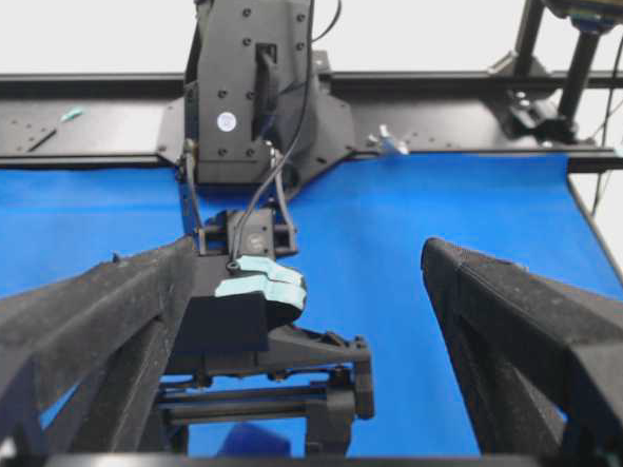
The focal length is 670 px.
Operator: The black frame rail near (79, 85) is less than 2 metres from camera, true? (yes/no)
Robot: yes
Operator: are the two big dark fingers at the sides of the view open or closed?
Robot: they're open, with a wide gap between them.
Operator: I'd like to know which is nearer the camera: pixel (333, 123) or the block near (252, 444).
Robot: block near (252, 444)
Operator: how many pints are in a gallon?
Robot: 8 pints
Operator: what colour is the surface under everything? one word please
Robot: blue
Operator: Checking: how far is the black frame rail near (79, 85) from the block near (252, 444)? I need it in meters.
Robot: 0.519
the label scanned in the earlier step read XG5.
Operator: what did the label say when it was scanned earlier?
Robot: it said XG5
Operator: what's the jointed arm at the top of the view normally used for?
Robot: moving and handling objects
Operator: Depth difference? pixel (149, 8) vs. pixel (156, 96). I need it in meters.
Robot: 0.180
